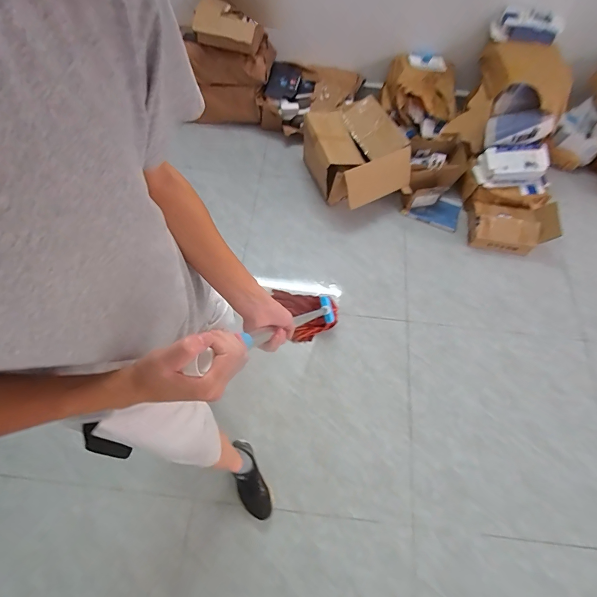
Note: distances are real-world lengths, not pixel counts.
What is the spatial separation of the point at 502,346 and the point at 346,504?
0.936 metres

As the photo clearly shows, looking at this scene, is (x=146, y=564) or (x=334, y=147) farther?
(x=334, y=147)

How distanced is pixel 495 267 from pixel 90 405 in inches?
69.34

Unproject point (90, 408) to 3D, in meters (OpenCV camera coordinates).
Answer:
(-0.217, 0.116, 0.371)

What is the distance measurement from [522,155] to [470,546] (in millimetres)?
1662

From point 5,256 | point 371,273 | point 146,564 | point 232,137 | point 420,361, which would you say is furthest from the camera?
point 232,137

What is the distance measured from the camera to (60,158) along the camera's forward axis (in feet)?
0.760

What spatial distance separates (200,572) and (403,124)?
2209 mm

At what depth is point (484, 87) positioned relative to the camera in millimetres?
1880

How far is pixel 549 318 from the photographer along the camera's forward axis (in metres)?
1.608

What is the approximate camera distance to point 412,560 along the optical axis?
3.994 ft

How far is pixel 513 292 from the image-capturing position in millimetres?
1630

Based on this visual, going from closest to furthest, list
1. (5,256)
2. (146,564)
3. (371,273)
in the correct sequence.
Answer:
(5,256) → (146,564) → (371,273)

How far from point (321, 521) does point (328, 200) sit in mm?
1419

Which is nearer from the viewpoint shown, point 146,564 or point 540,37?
point 146,564

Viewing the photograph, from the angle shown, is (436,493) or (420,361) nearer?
(436,493)

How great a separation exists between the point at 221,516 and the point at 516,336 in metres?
1.412

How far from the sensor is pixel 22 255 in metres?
0.235

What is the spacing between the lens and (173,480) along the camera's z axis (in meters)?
1.271

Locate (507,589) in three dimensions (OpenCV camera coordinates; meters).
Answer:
(0.691, 0.961, 1.170)

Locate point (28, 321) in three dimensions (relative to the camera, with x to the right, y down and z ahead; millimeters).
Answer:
(-202, 17, 265)

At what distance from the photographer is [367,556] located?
3.891 ft

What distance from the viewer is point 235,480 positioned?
1261 millimetres
